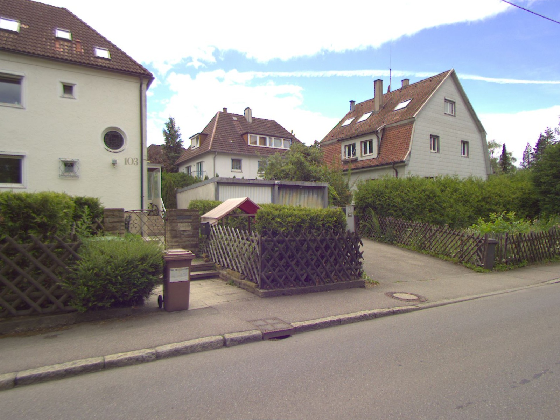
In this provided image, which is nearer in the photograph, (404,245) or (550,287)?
(550,287)

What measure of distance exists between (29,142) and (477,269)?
1571 cm

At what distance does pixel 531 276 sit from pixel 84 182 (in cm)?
1530

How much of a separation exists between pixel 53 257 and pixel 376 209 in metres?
13.3

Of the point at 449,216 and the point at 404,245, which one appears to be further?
the point at 449,216

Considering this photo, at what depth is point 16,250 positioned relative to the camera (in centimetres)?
442

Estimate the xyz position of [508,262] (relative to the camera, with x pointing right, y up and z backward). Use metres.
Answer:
(7.00, -1.56, -10.85)

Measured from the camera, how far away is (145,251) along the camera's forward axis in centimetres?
512

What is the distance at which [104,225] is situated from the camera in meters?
7.36

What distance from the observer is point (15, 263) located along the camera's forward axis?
4552mm

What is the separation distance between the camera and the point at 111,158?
1389cm

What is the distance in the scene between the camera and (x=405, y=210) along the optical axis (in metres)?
14.7

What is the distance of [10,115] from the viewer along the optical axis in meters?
12.2

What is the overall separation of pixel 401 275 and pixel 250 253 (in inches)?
165

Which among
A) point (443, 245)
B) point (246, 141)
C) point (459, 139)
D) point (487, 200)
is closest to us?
point (443, 245)

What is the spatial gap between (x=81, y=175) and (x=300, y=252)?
35.2 feet

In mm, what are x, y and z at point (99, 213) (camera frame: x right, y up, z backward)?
(-4036, -79, -7551)

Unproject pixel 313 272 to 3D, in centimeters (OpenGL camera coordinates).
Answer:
(68, -122, -699)

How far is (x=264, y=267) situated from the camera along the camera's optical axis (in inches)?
253

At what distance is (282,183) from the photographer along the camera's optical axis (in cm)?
1699

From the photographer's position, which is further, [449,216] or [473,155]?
[473,155]

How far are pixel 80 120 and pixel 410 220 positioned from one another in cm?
1397

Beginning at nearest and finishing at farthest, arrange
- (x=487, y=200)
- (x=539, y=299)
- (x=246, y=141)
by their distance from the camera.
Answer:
1. (x=539, y=299)
2. (x=487, y=200)
3. (x=246, y=141)
